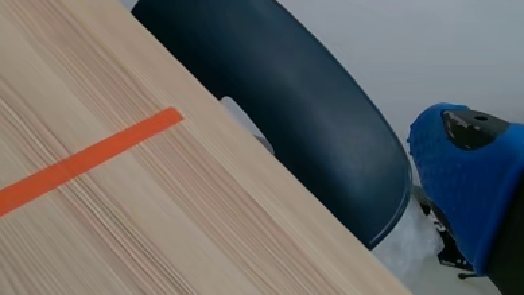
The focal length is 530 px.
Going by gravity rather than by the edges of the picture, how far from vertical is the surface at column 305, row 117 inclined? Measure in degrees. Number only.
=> 32
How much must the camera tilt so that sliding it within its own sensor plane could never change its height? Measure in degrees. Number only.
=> 52
